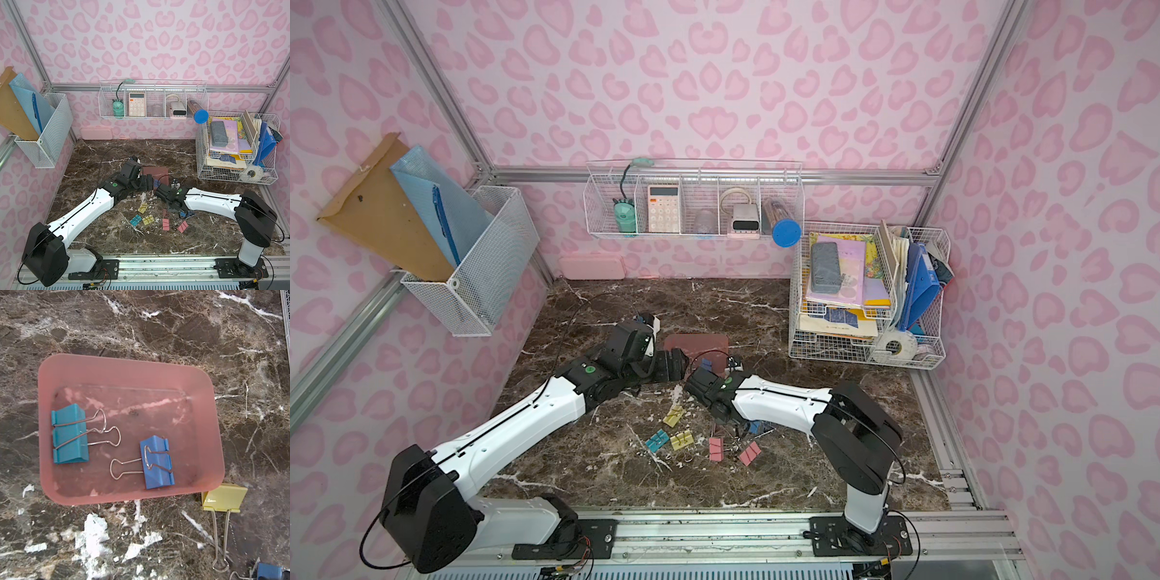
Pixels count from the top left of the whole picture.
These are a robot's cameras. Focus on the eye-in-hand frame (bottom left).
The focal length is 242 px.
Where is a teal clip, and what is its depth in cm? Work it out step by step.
Location: (69, 434)
Endpoints: (84, 411), (88, 460)
Apparent size = √((88 - 84)² + (460 - 411)²) = 49 px
Actual size ≈ 4.9 cm
Depth = focal length × actual size / apparent size = 242 × 4.9 / 49 = 24.2 cm
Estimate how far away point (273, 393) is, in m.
0.367
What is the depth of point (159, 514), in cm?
27.1
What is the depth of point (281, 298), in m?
0.414
